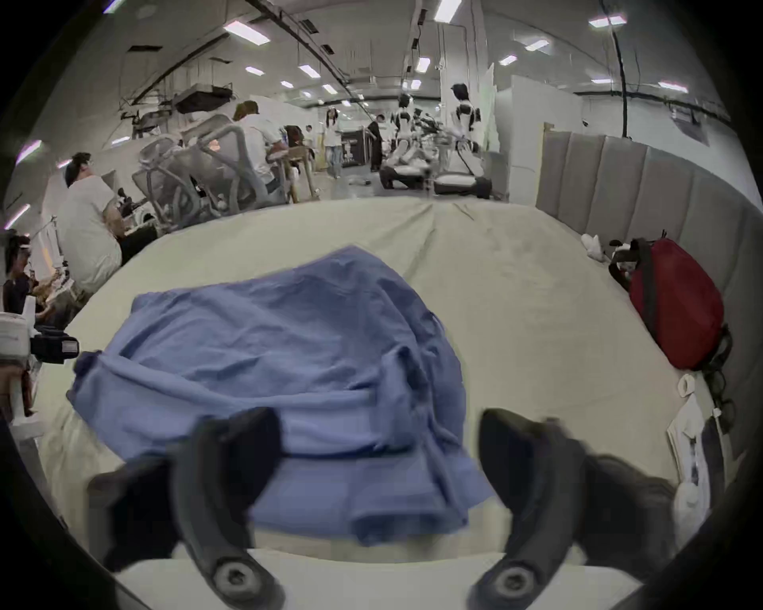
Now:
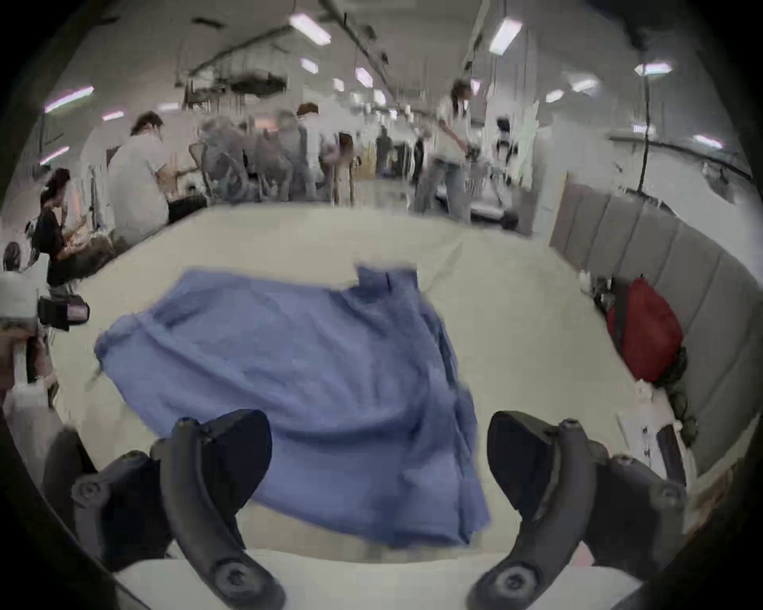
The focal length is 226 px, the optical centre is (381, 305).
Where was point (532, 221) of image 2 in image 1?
[507, 186]
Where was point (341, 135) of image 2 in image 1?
[289, 130]
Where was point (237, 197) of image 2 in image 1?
[190, 218]
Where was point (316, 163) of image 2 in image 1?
[264, 165]
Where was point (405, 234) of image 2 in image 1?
[360, 223]
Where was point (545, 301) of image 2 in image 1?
[556, 281]
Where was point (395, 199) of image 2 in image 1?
[359, 187]
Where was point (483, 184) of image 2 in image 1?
[448, 156]
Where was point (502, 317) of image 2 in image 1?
[507, 324]
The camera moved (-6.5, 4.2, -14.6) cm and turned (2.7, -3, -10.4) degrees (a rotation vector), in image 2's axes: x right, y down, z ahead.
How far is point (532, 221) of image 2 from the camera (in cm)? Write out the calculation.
In image 1: (507, 186)
Lens distortion: too large to triangulate
Depth by eye ≈ 244.7 cm
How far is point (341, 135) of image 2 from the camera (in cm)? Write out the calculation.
In image 1: (289, 130)
Lens distortion: too large to triangulate
Depth by eye ≈ 165.4 cm
